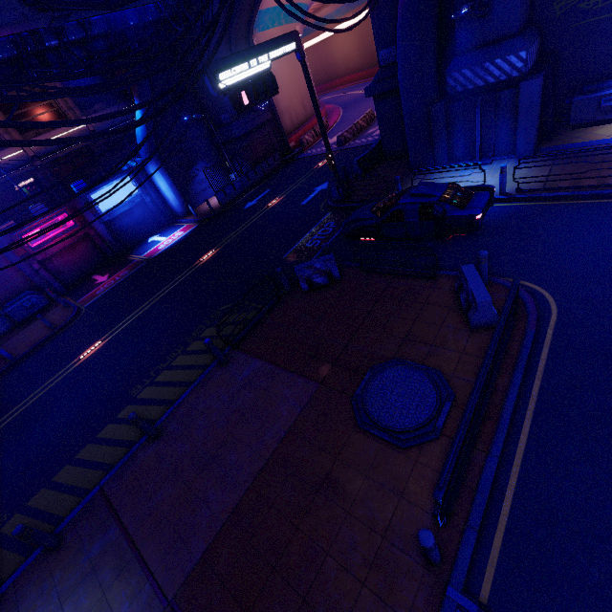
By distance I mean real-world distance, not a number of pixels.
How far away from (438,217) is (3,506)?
15.7 m

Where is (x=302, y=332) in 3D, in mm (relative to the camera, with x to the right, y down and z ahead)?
(-106, 829, 9648)

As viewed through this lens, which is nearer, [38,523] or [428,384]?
[428,384]

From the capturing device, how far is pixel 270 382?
8547mm

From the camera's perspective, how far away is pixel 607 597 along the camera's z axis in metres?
3.98

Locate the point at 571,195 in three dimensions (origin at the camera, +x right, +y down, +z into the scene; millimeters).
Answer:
(8726, -3632, 10062)

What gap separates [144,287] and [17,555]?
41.5 feet

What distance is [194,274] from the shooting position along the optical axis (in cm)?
1650

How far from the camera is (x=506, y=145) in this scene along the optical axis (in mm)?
13227

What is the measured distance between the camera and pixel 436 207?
32.0 feet

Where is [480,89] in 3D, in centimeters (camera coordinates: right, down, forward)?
(729, -905, 1278)

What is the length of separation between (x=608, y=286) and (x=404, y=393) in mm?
5598

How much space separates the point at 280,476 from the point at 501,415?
4580 mm

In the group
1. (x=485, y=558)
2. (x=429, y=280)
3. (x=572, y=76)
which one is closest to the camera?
(x=485, y=558)

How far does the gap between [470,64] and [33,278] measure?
90.8 feet

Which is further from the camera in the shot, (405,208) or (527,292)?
(405,208)

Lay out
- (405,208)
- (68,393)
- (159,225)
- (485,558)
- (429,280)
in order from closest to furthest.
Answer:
(485,558) < (429,280) < (405,208) < (68,393) < (159,225)

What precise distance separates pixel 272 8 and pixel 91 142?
18.9 metres

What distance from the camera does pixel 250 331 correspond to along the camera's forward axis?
10.6m

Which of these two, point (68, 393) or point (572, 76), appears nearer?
point (68, 393)

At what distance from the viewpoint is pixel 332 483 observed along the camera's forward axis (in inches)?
237

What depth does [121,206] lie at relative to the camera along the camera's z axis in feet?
79.2

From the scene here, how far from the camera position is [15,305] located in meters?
19.3
